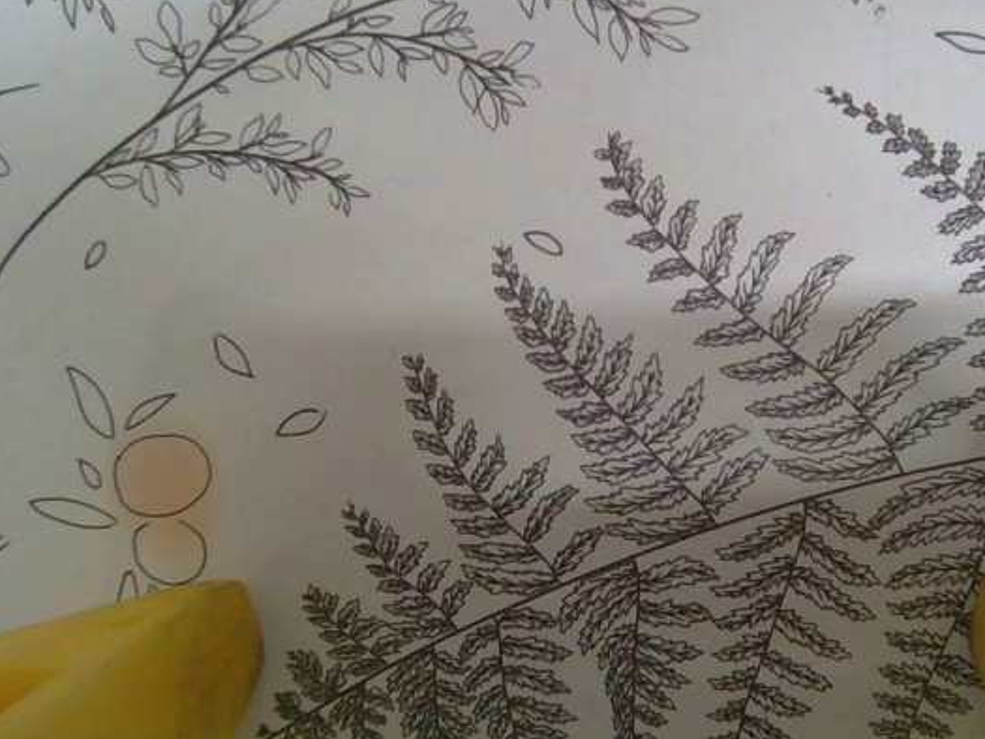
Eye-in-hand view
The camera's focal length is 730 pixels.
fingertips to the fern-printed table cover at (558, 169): 0.007 m left, 0.051 m up and 0.024 m forward
